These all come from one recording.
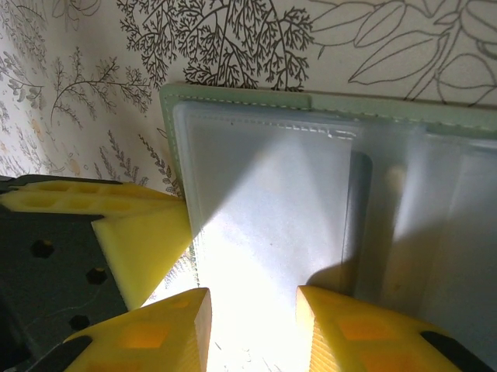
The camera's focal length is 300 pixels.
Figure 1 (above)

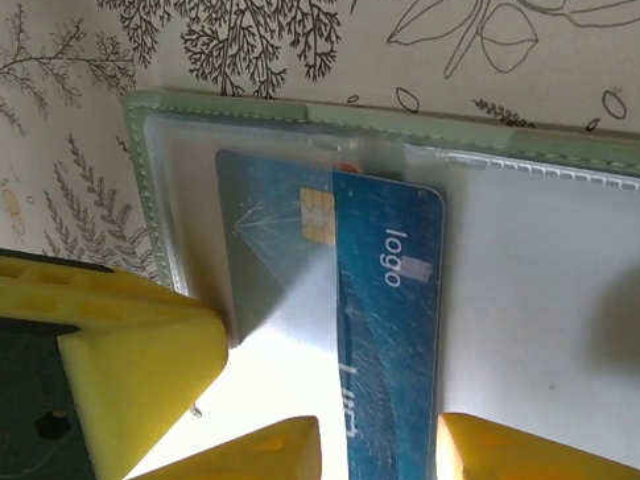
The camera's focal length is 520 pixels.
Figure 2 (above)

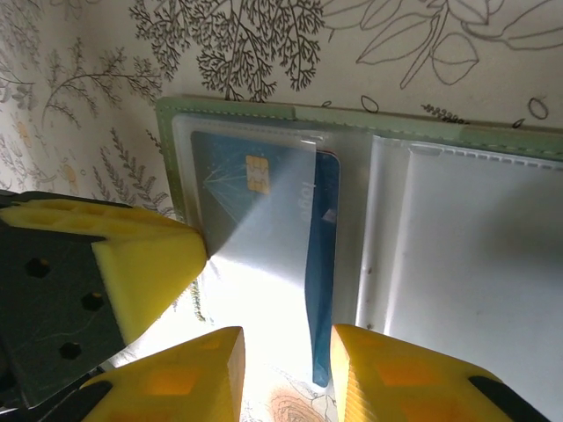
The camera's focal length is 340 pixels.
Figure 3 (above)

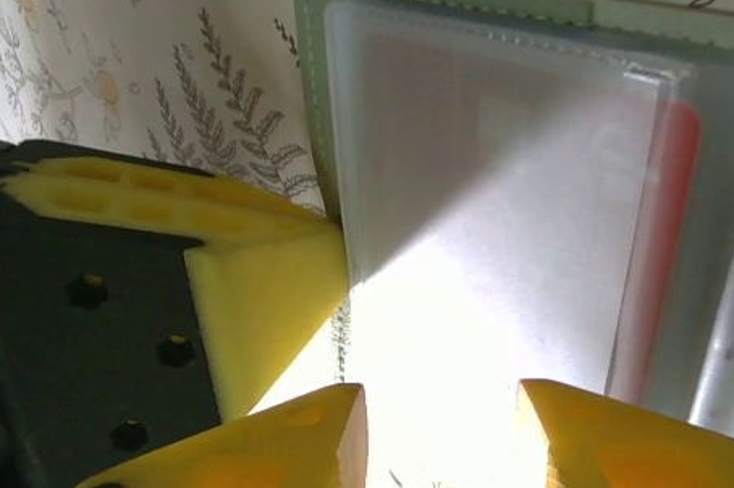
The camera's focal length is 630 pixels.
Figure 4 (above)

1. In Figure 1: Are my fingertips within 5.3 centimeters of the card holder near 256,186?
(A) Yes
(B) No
A
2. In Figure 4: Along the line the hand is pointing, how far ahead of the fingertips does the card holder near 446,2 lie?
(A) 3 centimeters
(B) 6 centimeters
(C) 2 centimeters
A
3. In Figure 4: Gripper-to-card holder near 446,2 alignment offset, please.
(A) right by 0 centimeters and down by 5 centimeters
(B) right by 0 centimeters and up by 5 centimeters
B
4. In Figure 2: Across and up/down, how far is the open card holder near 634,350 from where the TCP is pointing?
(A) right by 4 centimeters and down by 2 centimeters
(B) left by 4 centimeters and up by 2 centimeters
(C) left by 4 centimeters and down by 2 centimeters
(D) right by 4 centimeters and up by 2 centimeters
D
